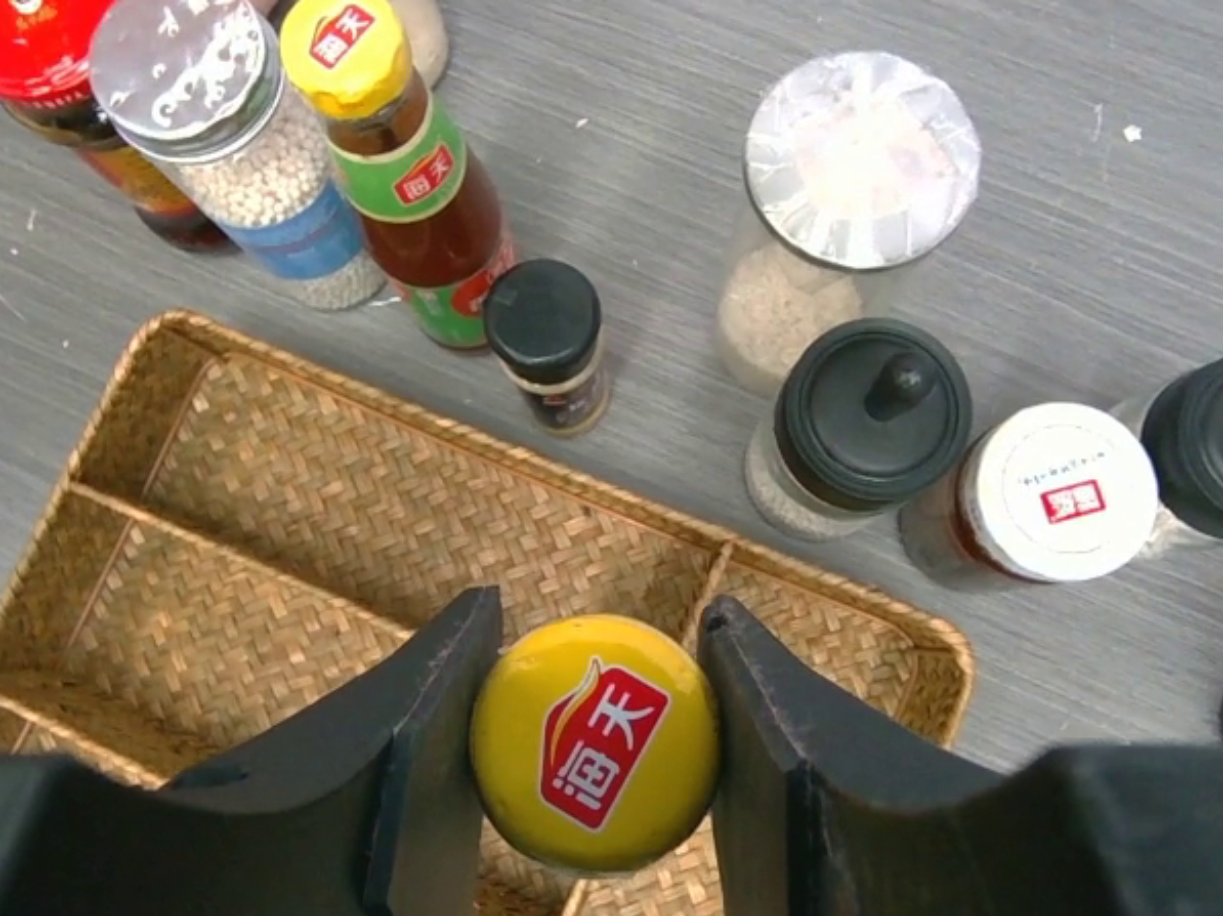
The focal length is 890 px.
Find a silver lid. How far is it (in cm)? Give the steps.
Location: (861, 144)
Edges: (746, 160), (978, 160)
Apparent size = 978 − 746 = 232 px
Physical size ≈ 6.7 cm
Depth = focal length × physical size ÷ apparent size = 890 × 6.7 ÷ 232 = 25.7 cm
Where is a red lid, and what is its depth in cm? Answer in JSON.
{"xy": [11, 46], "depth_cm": 29.0}
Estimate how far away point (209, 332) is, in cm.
36.2
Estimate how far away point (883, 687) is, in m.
0.38
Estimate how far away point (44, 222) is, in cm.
42.8
